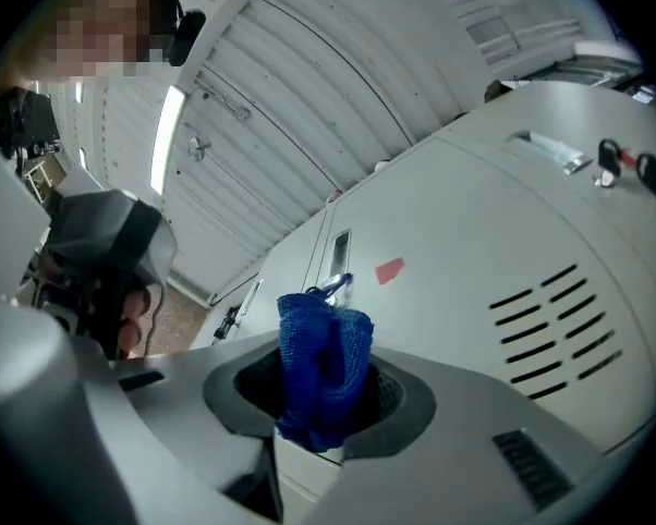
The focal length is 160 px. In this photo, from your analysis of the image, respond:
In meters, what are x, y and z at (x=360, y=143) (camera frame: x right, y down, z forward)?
(0.258, -0.937, 1.104)

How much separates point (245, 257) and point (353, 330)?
2674mm

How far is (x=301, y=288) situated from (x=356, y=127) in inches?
52.61

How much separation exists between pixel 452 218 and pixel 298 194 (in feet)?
5.225

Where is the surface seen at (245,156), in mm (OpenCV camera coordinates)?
(-763, -979, 1254)

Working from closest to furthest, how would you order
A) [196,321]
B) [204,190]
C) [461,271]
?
[461,271] < [204,190] < [196,321]

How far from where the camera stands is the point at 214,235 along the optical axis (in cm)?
212.1

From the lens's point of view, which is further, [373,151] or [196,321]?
[196,321]

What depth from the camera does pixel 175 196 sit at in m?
1.647

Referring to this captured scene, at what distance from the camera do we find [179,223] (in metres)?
2.031

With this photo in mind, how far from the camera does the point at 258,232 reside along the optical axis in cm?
198.0

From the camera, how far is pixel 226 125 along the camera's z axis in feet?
3.387

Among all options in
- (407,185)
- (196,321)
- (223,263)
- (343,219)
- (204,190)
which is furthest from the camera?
(196,321)

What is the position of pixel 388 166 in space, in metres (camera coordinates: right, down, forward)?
(0.131, -0.206, 0.309)

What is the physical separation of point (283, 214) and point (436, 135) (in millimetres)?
1672

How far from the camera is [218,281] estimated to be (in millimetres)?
3183

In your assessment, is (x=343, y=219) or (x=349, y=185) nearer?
(x=343, y=219)

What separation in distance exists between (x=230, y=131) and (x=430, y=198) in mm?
1722

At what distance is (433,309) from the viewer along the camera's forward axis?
4.12 inches

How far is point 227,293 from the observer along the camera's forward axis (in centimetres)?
309.2

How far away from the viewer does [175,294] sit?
10.675ft

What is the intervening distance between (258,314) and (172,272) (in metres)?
4.660
